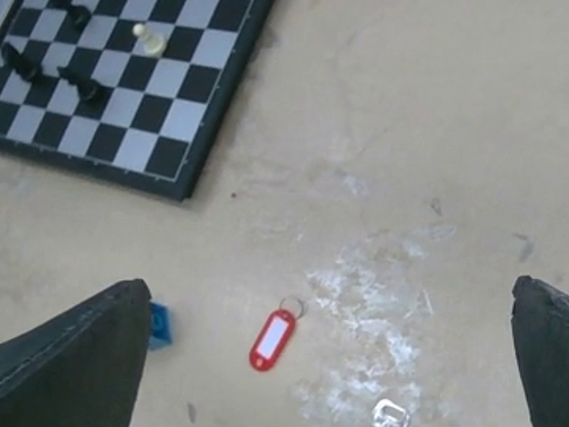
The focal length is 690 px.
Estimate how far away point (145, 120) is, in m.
0.605
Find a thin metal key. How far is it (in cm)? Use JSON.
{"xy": [390, 415], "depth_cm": 46.1}
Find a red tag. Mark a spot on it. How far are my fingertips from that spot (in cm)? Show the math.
Where the fingertips would meet: at (322, 332), depth ≈ 14.8 cm
Red tag: at (275, 334), depth ≈ 50.9 cm
Ahead = object depth - fingertip depth = 50.9 - 14.8 = 36.1 cm
Right of the fingertips ≈ -4.0 cm
Down from the fingertips ≈ 6.6 cm
Straight-line distance = √(ahead² + right² + down²) = √(36.1² + (-4.0)² + 6.6²) = 36.9 cm
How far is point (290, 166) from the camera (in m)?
0.559
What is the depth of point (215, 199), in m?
0.574
